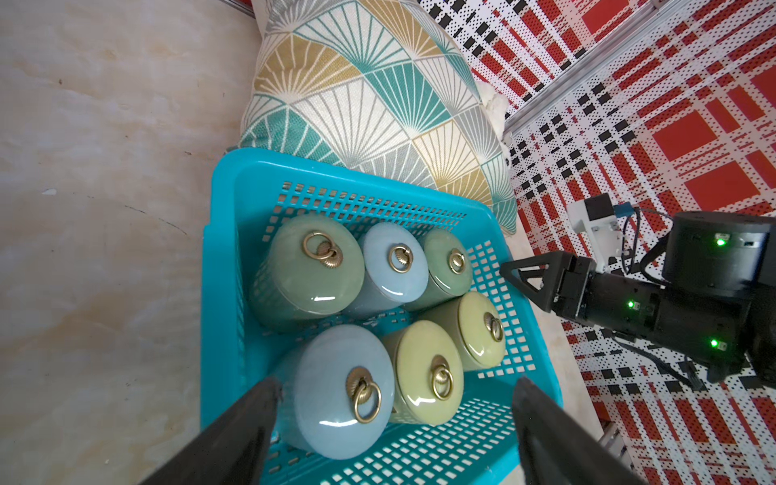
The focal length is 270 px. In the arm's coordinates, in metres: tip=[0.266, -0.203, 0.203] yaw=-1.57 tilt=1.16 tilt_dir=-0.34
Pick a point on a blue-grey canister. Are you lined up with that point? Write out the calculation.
Blue-grey canister: pixel (323, 378)
Spot straight below the gripper: (282, 408)
Gap right in the image ≈ 0.019 m
Gap up in the image ≈ 0.016 m
Image right, in the arm's axes = (cos(yaw), sin(yaw)) = (cos(-1.57), sin(-1.57)) = (0.001, -1.000)
Image up, in the arm's axes = (-sin(yaw), cos(yaw)) = (1.000, 0.001)
Move = gap right × image right + gap up × image up = 0.019 × (0.001, -1.000) + 0.016 × (1.000, 0.001) = (0.016, -0.019) m
New position = tip + move = (0.266, -0.203) + (0.016, -0.019) = (0.282, -0.222) m
Length of the move = √(0.016² + (-0.019)²) = 0.025 m
Lined up (within 0.02 m)? 0.025 ≥ 0.02, so no
